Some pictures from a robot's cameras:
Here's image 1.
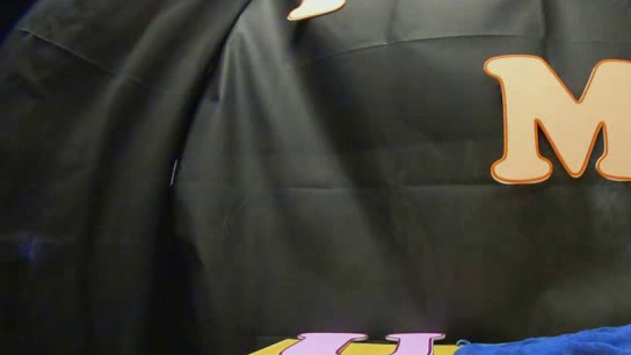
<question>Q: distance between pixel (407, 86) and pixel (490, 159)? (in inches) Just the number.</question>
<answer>10.1</answer>
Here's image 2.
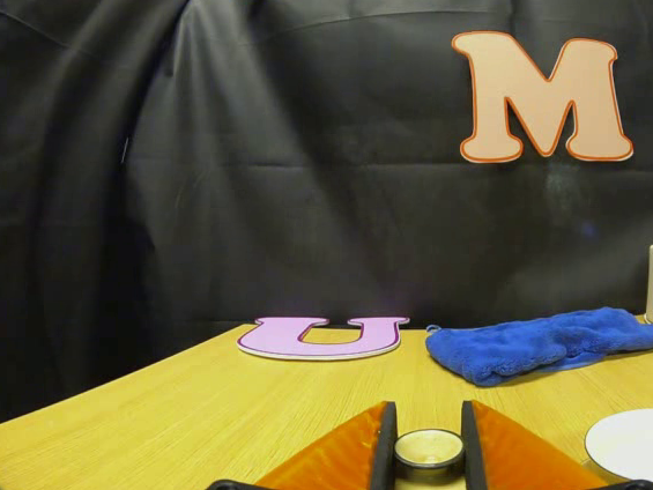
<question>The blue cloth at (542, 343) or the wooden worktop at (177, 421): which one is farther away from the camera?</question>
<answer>blue cloth</answer>
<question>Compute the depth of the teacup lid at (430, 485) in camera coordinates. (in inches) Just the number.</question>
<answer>3.9</answer>
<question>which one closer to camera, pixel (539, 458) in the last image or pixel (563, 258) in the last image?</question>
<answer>pixel (539, 458) in the last image</answer>
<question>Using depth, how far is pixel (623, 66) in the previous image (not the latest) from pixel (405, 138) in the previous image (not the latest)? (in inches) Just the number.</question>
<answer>20.3</answer>
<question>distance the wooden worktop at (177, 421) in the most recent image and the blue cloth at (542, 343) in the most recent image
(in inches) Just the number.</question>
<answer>15.9</answer>
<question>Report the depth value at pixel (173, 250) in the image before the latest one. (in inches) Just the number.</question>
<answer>31.6</answer>
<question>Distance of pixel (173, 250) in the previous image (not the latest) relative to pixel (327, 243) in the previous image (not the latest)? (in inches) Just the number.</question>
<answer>14.4</answer>
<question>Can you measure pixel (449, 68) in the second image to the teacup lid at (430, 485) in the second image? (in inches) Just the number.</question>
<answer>29.2</answer>
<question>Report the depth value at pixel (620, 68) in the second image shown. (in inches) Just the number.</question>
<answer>20.0</answer>
